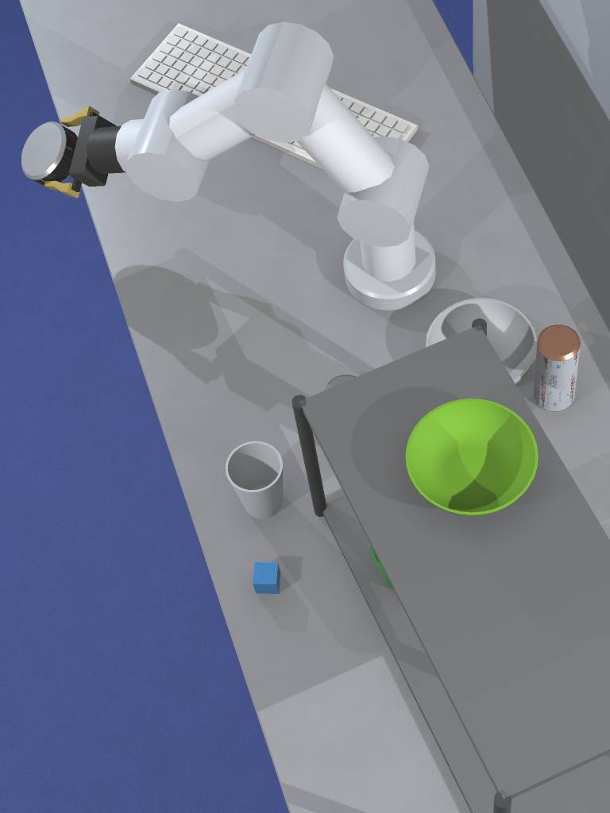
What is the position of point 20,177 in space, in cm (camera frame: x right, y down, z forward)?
(-62.6, -50.3, 334.9)

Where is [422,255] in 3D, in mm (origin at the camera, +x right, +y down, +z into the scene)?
(161, -207, 2087)

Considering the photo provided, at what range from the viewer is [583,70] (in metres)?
2.47

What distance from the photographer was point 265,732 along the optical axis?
1.81 meters

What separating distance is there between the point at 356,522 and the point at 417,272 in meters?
0.37

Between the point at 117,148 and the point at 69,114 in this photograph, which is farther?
the point at 69,114

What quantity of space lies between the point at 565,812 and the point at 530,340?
0.62 meters

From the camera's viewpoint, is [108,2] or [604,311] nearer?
[108,2]

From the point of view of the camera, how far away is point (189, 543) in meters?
2.86

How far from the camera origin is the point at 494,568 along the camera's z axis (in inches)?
62.31

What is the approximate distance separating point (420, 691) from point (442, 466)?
31.3 cm

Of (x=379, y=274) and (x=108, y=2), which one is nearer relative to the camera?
(x=379, y=274)

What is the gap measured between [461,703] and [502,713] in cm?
4.1

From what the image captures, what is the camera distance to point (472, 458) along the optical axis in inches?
64.75

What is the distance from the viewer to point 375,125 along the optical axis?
7.324 feet

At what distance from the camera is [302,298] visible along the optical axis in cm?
211.3

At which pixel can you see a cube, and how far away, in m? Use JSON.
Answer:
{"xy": [266, 578], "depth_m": 1.874}

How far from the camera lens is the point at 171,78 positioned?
2.32 meters

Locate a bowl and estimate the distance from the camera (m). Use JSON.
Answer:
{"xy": [472, 456], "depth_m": 1.646}
